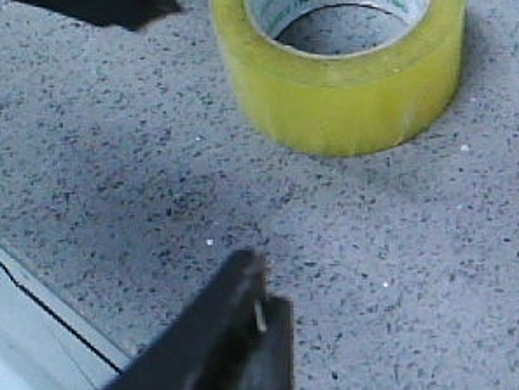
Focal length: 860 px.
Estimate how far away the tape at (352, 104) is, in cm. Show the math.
Actual size ~ 10.3 cm
Edge pixels: (215, 31), (462, 31)
Apparent size = 462 - 215 = 247 px
Distance from the camera = focal length * actual size / apparent size = 860 * 10.3 / 247 = 35.9 cm
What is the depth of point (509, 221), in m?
0.35
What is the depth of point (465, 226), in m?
0.35
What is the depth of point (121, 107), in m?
0.39
